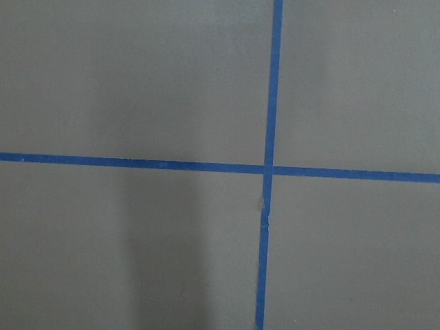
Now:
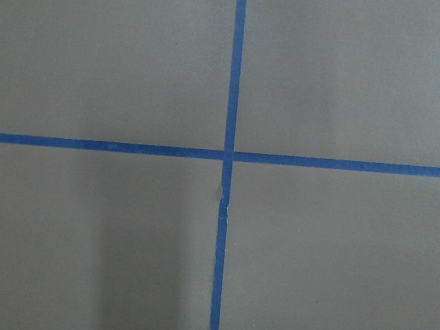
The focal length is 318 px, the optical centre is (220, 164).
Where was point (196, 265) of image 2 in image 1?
[241, 268]
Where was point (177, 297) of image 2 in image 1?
[225, 297]
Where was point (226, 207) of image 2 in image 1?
[267, 216]
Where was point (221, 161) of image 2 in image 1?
[262, 175]
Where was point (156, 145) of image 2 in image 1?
[202, 162]
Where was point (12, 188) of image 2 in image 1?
[75, 204]
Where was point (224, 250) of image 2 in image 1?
[266, 255]
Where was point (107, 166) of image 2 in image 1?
[159, 183]
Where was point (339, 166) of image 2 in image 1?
[370, 176]
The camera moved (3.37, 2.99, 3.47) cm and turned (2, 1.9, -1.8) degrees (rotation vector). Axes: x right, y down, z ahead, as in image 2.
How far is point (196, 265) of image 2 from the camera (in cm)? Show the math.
In image 1: (241, 268)
Lens distortion: small
With the camera's turn undone = (241, 268) rotated by (-2, -1.9, 1.8) degrees = (227, 281)
Parallax in x = 227 - 196 = 31 px
Pixels from centre = 227 - 220 = 7 px
Depth = (focal length * move right - pixels from centre * move ahead) / parallax = (318 * 3.37 - 7 * 3.47) / 31 = (1071.66 - 24.29) / 31 = 1047.37 / 31 = 33.8 cm
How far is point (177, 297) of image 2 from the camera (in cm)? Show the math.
In image 1: (225, 297)
Lens distortion: small
With the camera's turn undone = (225, 297) rotated by (-2, -1.9, 1.8) degrees = (210, 310)
Parallax in x = 210 - 177 = 33 px
Pixels from centre = 210 - 220 = -10 px
Depth = (focal length * move right - pixels from centre * move ahead) / parallax = (318 * 3.37 - (-10) * 3.47) / 33 = (1071.66 - (-34.7)) / 33 = 1106.36 / 33 = 33.5 cm
